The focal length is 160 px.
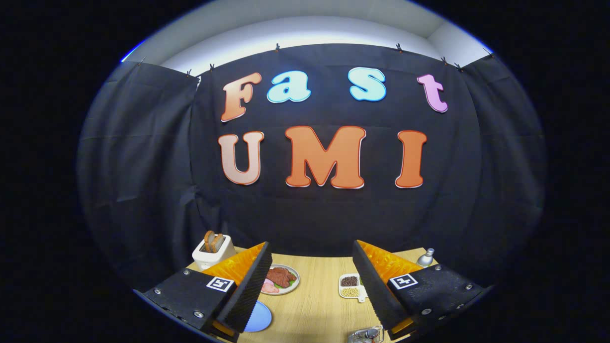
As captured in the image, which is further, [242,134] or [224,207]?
[224,207]

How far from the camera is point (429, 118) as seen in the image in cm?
54.8

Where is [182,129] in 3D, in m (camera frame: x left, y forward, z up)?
(0.789, 0.795, 0.318)

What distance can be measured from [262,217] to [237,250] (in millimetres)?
242

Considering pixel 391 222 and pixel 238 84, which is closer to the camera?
pixel 391 222

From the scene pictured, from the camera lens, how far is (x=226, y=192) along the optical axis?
83.6 centimetres

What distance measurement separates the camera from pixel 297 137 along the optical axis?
2.286ft

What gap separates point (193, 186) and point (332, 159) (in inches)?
33.56

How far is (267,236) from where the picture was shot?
2.621 feet

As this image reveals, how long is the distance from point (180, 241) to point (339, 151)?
3.554 ft

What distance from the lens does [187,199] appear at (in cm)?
78.8

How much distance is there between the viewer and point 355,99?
24.56 inches

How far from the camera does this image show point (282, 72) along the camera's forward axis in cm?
68.9

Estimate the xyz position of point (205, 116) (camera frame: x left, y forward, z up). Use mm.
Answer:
(627, 825, 402)

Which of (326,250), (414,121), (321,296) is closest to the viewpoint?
(321,296)

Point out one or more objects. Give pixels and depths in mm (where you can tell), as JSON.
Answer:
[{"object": "blue plate", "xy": [260, 317]}, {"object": "small bottle", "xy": [425, 258], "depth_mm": 330}, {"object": "white toaster", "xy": [213, 250], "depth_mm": 450}, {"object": "wooden table", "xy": [317, 300]}, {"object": "wire cutlery holder", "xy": [365, 337]}]

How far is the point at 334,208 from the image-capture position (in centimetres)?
69.6

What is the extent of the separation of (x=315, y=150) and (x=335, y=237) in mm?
474
